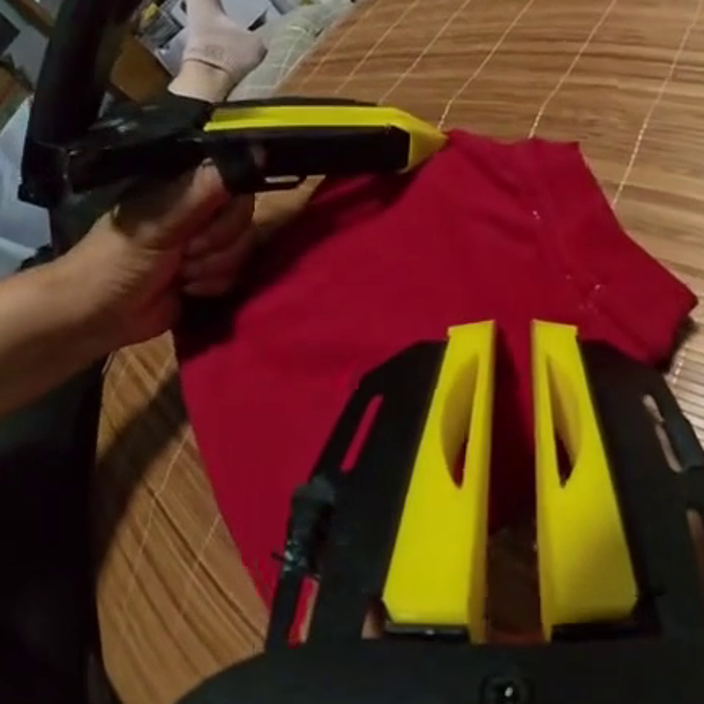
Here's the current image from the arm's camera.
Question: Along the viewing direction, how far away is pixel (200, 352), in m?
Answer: 0.305 meters

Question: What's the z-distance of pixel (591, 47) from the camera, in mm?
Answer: 228 millimeters

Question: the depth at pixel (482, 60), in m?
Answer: 0.284 meters

